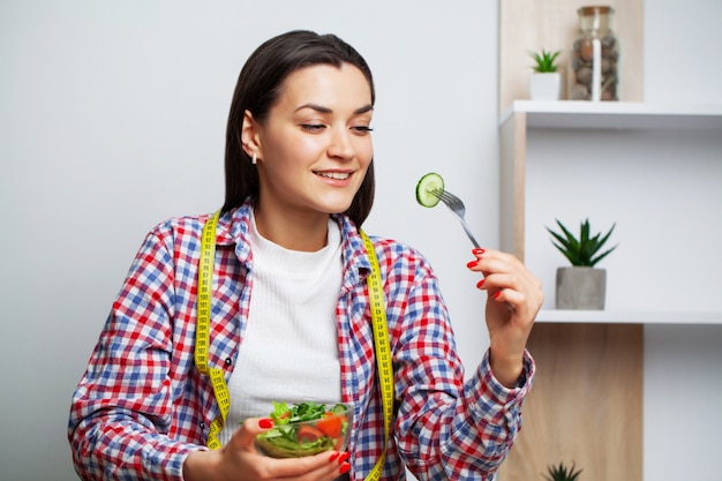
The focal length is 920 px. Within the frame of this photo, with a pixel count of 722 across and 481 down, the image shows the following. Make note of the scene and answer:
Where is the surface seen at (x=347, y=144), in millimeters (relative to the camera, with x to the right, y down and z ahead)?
(-23, -168, 1605)

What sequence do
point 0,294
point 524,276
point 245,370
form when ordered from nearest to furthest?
point 524,276 < point 245,370 < point 0,294

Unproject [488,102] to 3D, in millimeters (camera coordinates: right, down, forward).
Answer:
(351, -382, 2523)

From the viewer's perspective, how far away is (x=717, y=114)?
2.34 m

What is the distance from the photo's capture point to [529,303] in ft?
4.35

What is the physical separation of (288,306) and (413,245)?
88 centimetres

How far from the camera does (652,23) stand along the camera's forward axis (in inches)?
101

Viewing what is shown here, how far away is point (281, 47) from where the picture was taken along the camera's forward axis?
1669mm

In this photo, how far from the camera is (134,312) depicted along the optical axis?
5.25 ft

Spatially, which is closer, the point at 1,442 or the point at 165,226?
the point at 165,226

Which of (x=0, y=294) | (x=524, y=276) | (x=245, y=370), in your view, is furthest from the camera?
(x=0, y=294)

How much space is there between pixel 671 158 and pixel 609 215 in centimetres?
24

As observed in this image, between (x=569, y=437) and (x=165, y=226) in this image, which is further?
(x=569, y=437)

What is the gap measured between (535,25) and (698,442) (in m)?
1.25

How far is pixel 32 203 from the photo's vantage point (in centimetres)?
244

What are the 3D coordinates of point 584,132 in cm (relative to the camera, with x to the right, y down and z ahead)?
(62, -30, 256)

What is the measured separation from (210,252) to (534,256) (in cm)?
114

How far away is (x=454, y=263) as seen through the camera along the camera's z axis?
2.51 m

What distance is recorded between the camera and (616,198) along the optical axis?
101 inches

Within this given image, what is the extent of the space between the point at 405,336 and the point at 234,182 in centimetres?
45

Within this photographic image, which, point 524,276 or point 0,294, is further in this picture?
point 0,294

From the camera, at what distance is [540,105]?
2287 millimetres

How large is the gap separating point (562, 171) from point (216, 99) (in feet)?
3.19
